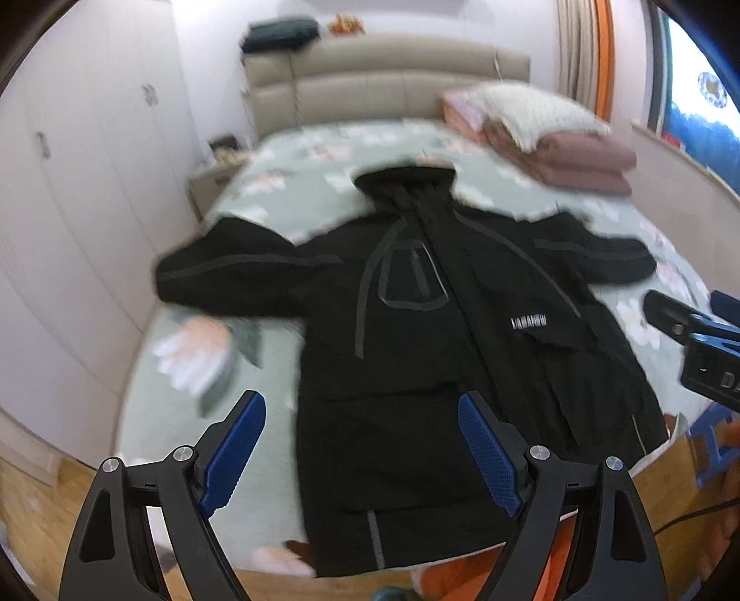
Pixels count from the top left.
Operator: quick q: the large black hooded jacket at column 440, row 352 under 100 mm from the cam? True or false? If something is missing from the image, reply "absent".
Robot: False.
Operator: What's the distance to the spot at column 135, row 331 from the camera position? Roughly is fine. Use a full sentence.
Robot: The camera is 1050 mm from the spot at column 135, row 331.
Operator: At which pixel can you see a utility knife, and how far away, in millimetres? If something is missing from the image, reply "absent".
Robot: absent
Operator: Point to a nightstand, then give the depth in millimetres. If something is missing from the image, reply "absent".
Robot: column 208, row 185, 1526 mm
Operator: Distance of the spot at column 446, row 137 from camera < 900 mm? True or false?
Robot: False.
